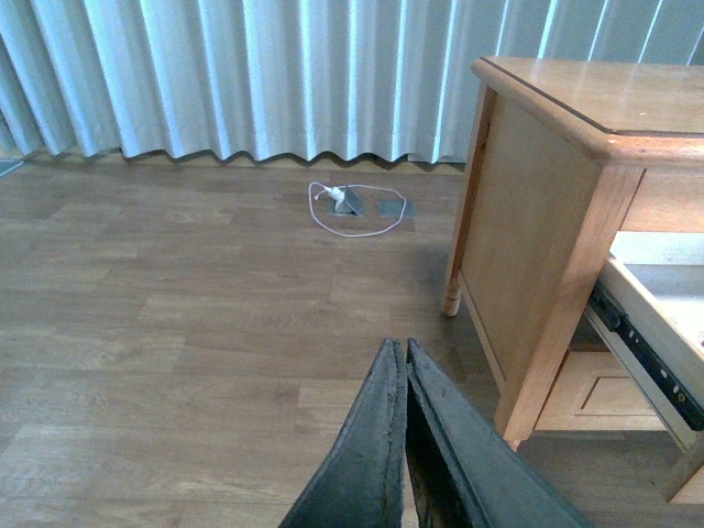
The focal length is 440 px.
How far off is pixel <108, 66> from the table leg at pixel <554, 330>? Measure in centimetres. ~162.6 cm
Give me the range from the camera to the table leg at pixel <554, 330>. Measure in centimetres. ~48.0 cm
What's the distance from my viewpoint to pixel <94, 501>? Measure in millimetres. ~616 mm
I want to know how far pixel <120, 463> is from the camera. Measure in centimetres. ~66.4 cm
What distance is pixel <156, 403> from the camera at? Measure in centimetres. ~76.5 cm
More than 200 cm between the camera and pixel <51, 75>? Nope
